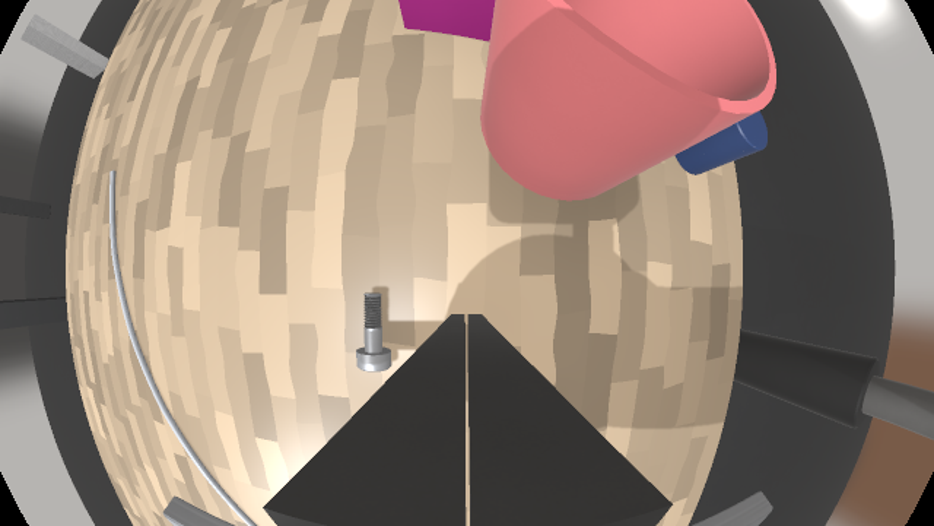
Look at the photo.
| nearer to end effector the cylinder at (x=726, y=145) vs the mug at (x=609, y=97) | mug |
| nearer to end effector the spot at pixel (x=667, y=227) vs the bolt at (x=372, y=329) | bolt at (x=372, y=329) |
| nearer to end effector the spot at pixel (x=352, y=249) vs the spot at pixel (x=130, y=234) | spot at pixel (x=352, y=249) |
